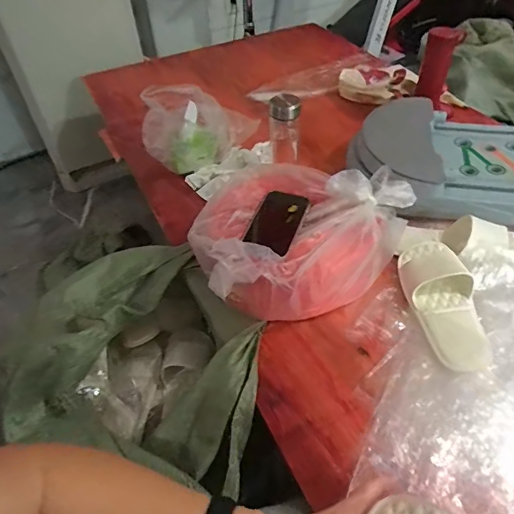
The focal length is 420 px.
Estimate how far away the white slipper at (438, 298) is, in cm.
70.4
